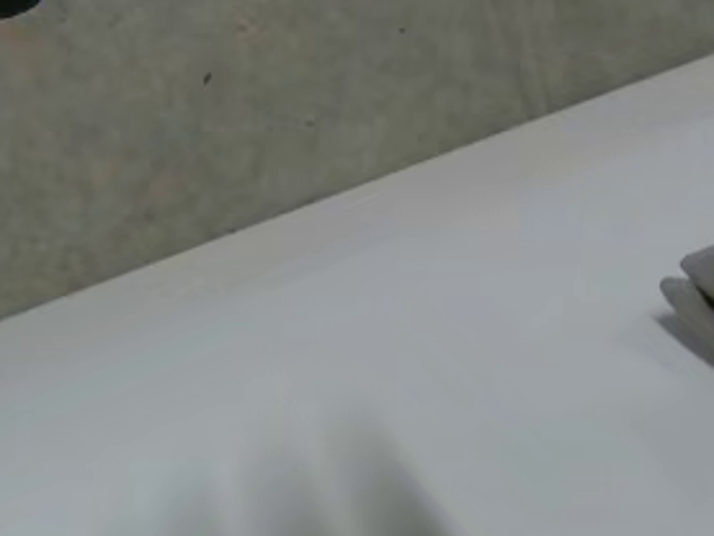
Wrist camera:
Query: At what distance from the camera does point (648, 117) appear?
Result: Point (648, 117) has a depth from the camera of 60.5 centimetres.
Query: Which one is closer to the lens, point (256, 181) or point (573, 387), in this image?
Result: Between point (256, 181) and point (573, 387), the one more in the foreground is point (573, 387).
Query: Taking depth into account, what's the distance between point (256, 181) and point (496, 112)?
Result: Point (256, 181) and point (496, 112) sit about 17.1 centimetres from each other.
Query: Quick check: how far is point (14, 155) from point (573, 387)?
Result: The distance of point (14, 155) from point (573, 387) is about 44.1 centimetres.
Query: Between point (648, 117) and point (308, 217), how far is it?
Result: The segment joining point (308, 217) and point (648, 117) has a length of 21.9 centimetres.
Query: the depth at point (308, 217)?
Result: Point (308, 217) lies at roughly 64.7 centimetres from the camera.
Query: From the camera, how far is point (496, 112)?
Result: Point (496, 112) lies at roughly 69.3 centimetres from the camera.
Query: Tell me how far into the scene point (14, 155) sits, measured from the camera.
Result: The camera's distance to point (14, 155) comes out to 63.9 centimetres.
